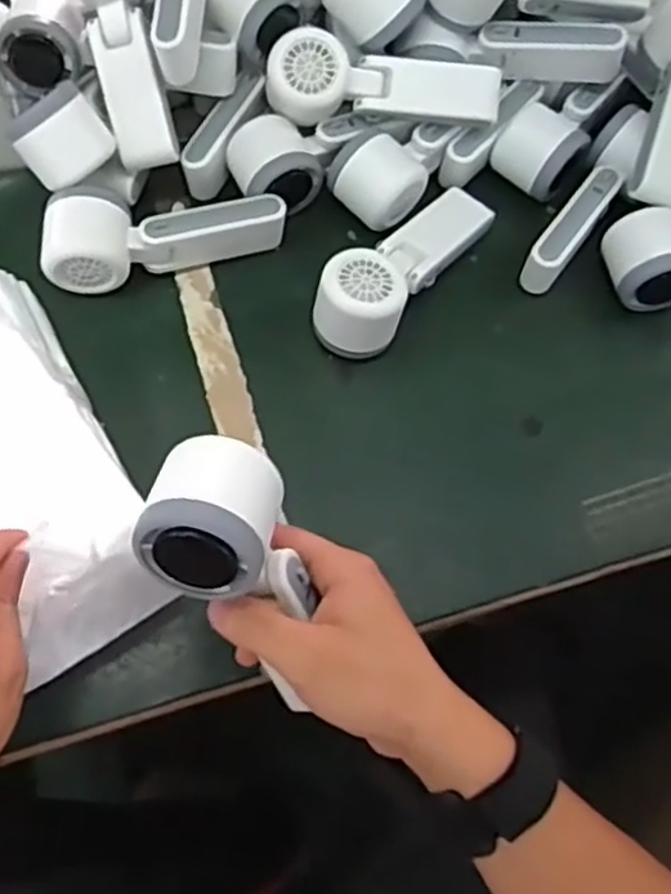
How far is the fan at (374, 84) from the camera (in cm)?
59.2
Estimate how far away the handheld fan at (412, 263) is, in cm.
58.2
